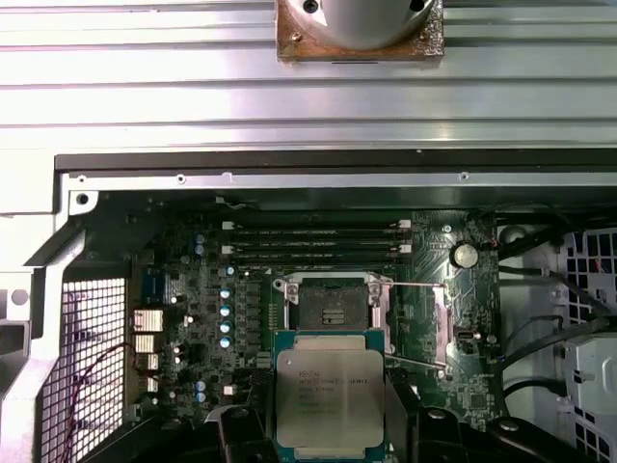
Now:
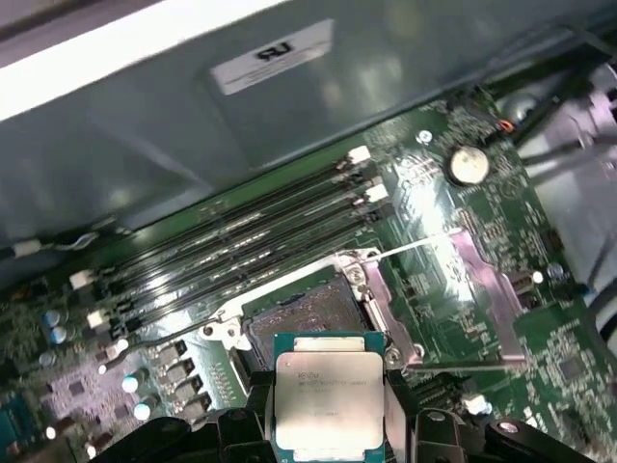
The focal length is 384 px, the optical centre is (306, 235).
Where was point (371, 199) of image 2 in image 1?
[401, 250]
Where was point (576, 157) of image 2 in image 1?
[535, 279]
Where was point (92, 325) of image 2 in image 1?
[222, 252]
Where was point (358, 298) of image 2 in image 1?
[369, 303]
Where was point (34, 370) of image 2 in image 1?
[174, 263]
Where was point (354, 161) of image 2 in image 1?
[400, 226]
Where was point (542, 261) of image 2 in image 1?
[486, 330]
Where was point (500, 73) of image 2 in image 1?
[510, 210]
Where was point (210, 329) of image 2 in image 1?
[280, 283]
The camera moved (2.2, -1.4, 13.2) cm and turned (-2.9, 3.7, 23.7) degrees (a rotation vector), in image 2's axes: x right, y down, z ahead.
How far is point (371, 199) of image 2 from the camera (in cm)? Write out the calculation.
In image 1: (401, 250)
Lens distortion: small
With the camera's turn undone = (401, 250) rotated by (2.9, -3.7, -23.7) degrees = (370, 197)
Disparity in y = 197 − 199 = -2 px, too small to triangulate
Estimated depth ≈ 18.7 cm
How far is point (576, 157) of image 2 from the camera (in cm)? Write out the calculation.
In image 1: (535, 279)
Lens distortion: small
With the camera's turn undone = (535, 279) rotated by (2.9, -3.7, -23.7) degrees = (498, 171)
Disparity in x = 498 − 576 = -78 px
Pixels from centre = 498 − 306 = 192 px
Depth = (focal length × move right − pixels from centre × move ahead) ÷ disparity = (384 × 2.2 − 192 × 13.2) ÷ (-78) = (844.8 − 2534.4) ÷ (-78) = -1689.6 ÷ (-78) = 21.7 cm
